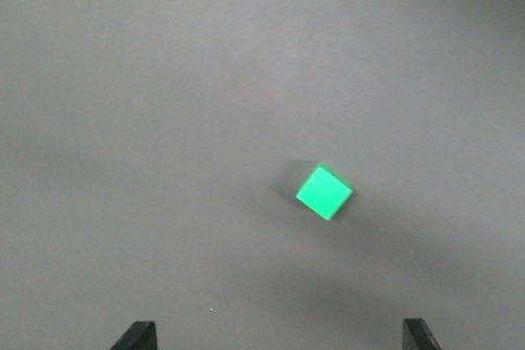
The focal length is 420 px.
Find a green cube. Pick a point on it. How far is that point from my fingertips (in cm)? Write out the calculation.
Where the fingertips would meet: pixel (281, 347), depth ≈ 16.4 cm
Green cube: pixel (324, 191), depth ≈ 38.1 cm
Ahead = object depth - fingertip depth = 38.1 - 16.4 = 21.7 cm
Right of the fingertips ≈ 2.5 cm
Down from the fingertips ≈ -5.9 cm
Total distance = sqrt(ahead^2 + right^2 + down^2) = sqrt(21.7^2 + 2.5^2 + (-5.9)^2) = 22.6 cm
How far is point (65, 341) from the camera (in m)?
0.444
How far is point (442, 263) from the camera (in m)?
0.413
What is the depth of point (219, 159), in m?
0.407
